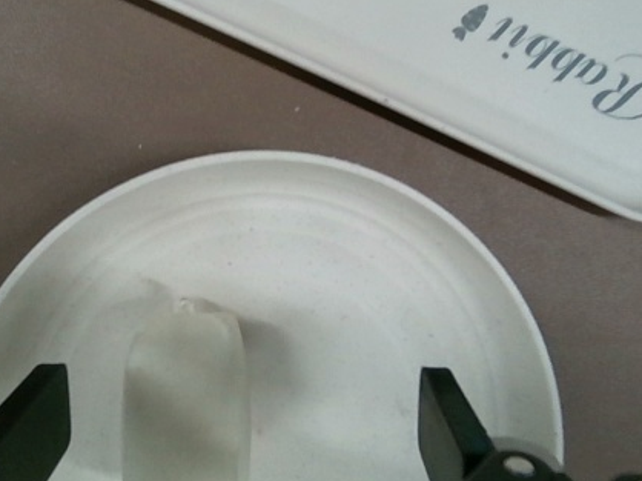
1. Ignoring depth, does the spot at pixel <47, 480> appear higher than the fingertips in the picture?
No.
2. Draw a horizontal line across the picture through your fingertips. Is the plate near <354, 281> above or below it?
Above.
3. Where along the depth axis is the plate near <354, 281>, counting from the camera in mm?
210 millimetres.
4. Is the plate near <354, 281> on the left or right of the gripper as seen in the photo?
Right.
